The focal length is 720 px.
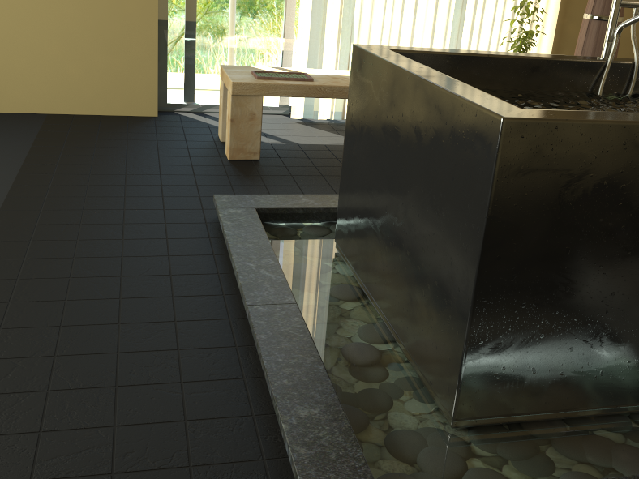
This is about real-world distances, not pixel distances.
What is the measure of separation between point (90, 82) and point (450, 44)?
7.43ft

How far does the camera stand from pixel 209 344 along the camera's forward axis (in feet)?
6.45

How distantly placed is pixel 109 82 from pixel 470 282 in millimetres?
3287

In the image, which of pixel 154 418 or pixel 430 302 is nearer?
pixel 154 418

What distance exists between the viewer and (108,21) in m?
4.11

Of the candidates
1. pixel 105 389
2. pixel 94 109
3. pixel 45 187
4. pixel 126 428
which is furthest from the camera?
pixel 94 109

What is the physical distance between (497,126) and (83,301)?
1.34 metres

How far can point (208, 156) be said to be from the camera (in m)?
3.67

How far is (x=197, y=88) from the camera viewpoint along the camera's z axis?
4546mm

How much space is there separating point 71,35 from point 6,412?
118 inches

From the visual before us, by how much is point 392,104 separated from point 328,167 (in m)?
1.66

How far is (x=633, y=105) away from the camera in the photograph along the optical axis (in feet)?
7.59

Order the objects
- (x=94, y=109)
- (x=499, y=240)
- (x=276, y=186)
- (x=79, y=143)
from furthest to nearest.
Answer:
(x=94, y=109)
(x=79, y=143)
(x=276, y=186)
(x=499, y=240)

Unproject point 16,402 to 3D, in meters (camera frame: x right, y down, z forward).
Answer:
(-0.69, 0.37, 1.67)

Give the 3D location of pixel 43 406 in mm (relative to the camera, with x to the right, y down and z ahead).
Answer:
(-630, 381, 1659)

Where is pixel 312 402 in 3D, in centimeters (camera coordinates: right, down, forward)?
(-2, 36, 162)

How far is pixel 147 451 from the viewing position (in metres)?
1.55

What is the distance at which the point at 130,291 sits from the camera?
2217 millimetres

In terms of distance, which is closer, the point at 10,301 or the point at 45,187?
the point at 10,301

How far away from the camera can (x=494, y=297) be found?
61.0 inches

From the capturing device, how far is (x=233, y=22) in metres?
4.44

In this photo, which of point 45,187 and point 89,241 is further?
point 45,187

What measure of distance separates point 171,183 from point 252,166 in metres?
0.49
